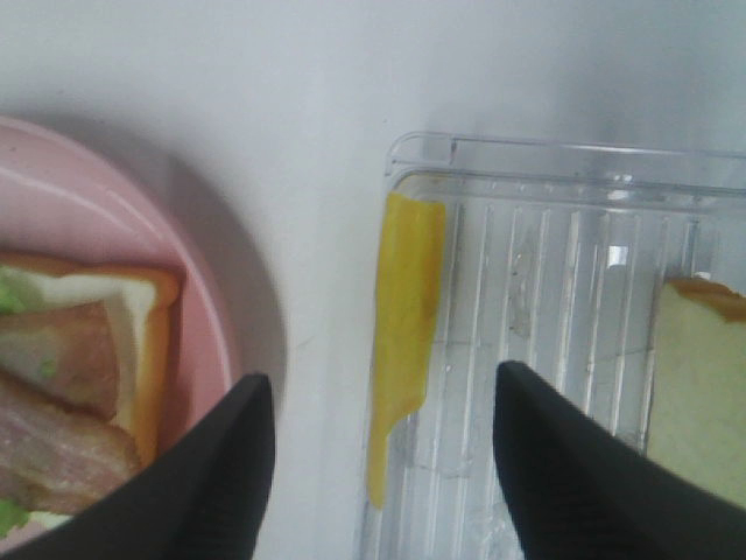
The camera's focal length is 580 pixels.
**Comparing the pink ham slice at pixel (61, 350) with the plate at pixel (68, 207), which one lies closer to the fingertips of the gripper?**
the pink ham slice

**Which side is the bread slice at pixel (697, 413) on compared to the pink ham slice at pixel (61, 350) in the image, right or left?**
right

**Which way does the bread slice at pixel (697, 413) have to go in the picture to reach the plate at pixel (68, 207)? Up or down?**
up

